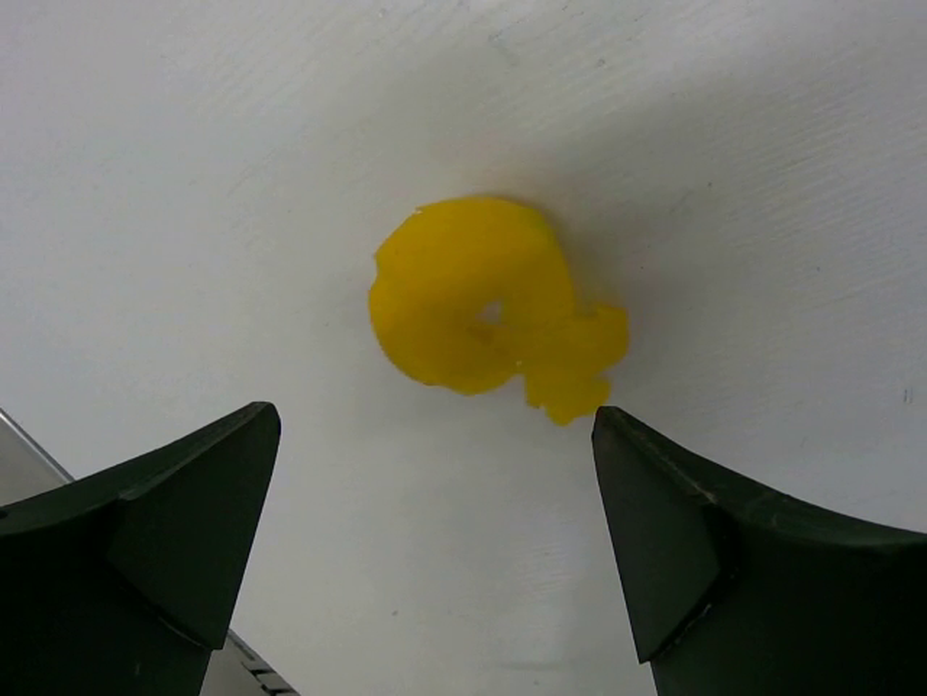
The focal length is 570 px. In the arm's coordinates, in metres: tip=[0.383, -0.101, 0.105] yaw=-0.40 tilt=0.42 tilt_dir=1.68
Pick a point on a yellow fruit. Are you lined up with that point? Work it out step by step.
Yellow fruit: pixel (485, 305)
Spot straight below the gripper: (465, 341)
Gap right in the image ≈ 0.006 m
Gap up in the image ≈ 0.012 m
Image right, in the arm's axes = (cos(yaw), sin(yaw)) = (cos(-0.40), sin(-0.40)) = (0.921, -0.389)
Image up, in the arm's axes = (-sin(yaw), cos(yaw)) = (0.389, 0.921)
Move = gap right × image right + gap up × image up = 0.006 × (0.921, -0.389) + 0.012 × (0.389, 0.921) = (0.010, 0.009) m
Goal = tip + move = (0.383, -0.101) + (0.010, 0.009) = (0.393, -0.092) m
Distance to move = √(0.010² + 0.009²) = 0.013 m
Lined up (within 0.02 m)? 0.013 < 0.02, so yes
